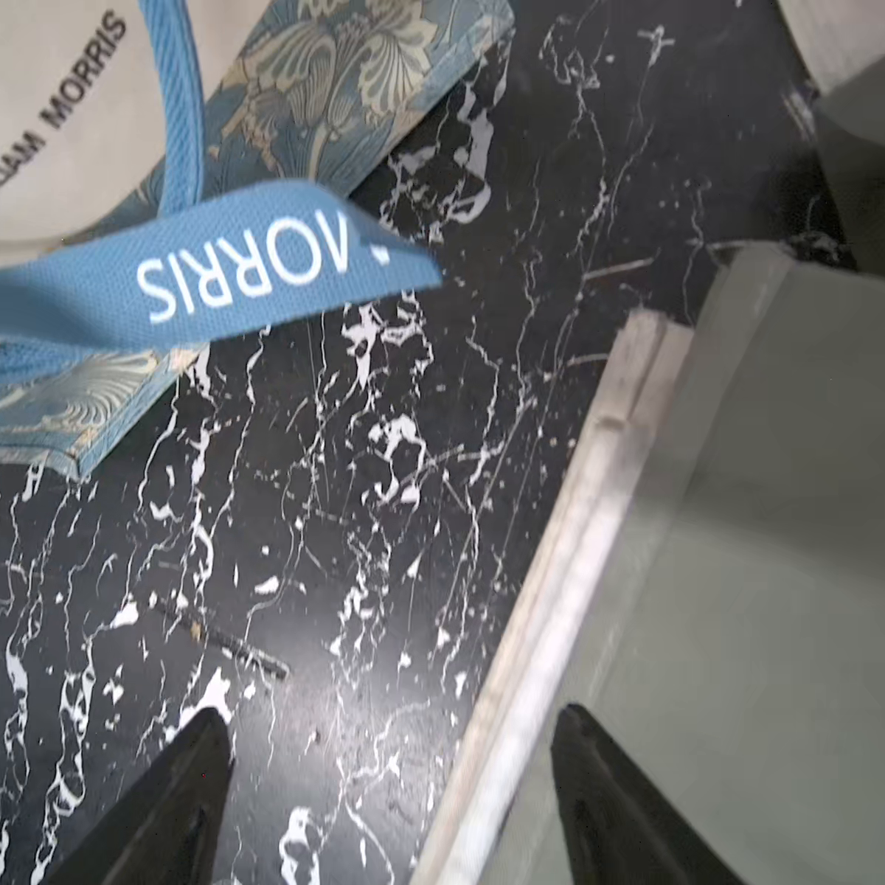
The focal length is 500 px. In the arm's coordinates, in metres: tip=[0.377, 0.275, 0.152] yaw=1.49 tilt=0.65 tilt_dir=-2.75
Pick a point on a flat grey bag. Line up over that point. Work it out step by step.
Flat grey bag: at (855, 536)
Where the gripper would land: (493, 603)
Error right in the picture ≈ 0.110 m
Error up in the picture ≈ 0.033 m
Picture right, in the arm's axes = (cos(yaw), sin(yaw)) = (cos(1.49), sin(1.49)) = (0.081, 0.997)
Picture up, in the arm's axes = (-sin(yaw), cos(yaw)) = (-0.997, 0.081)
Move = error right · picture right + error up · picture up = 0.110 · (0.081, 0.997) + 0.033 · (-0.997, 0.081) = (-0.024, 0.112) m
New position = tip + move = (0.377, 0.275) + (-0.024, 0.112) = (0.353, 0.387) m
Distance to move = √((-0.024)² + 0.112²) = 0.115 m
Lined up before the move (within 0.02 m)? 0.115 ≥ 0.02, so no
